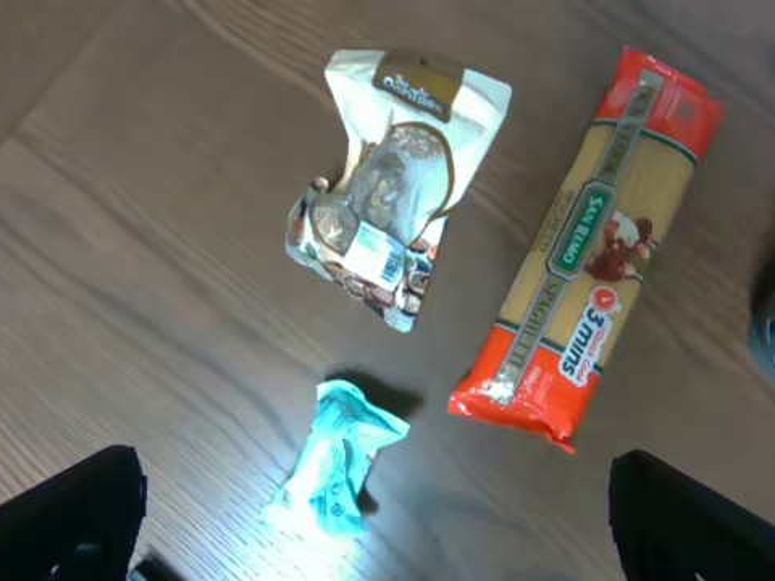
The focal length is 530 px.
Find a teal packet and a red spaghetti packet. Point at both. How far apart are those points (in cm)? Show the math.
Teal packet: pixel (356, 428), depth ~ 37.4 cm
Red spaghetti packet: pixel (527, 388), depth ~ 38.2 cm
Offset across the image ~ 12.7 cm
Depth offset = 38.2 - 37.4 = 0.8 cm
Distance = sqrt(offset across the image**2 + depth offset**2) = sqrt(12.7**2 + 0.8**2) = 12.7 cm
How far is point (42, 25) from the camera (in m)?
0.461
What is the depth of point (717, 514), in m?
0.069
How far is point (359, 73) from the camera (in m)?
0.418
